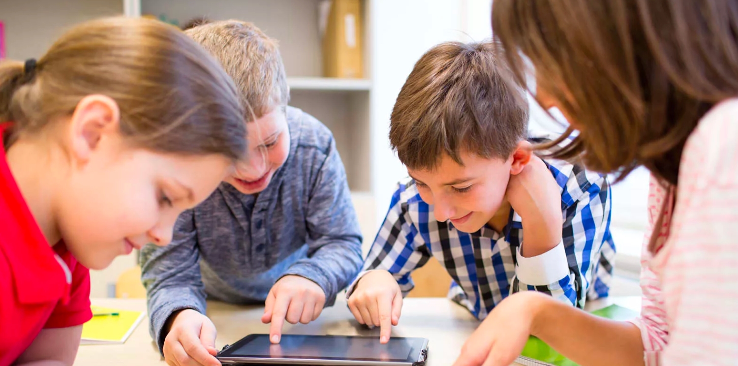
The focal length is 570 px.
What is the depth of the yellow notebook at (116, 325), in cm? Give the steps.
Endpoints: (80, 343), (144, 313)
True size ~ 12.3 cm
Size in the image = sqrt((144 - 80)**2 + (343 - 313)**2) = 71 px
Depth = focal length * true size / size in the image = 570 * 12.3 / 71 = 98.7 cm
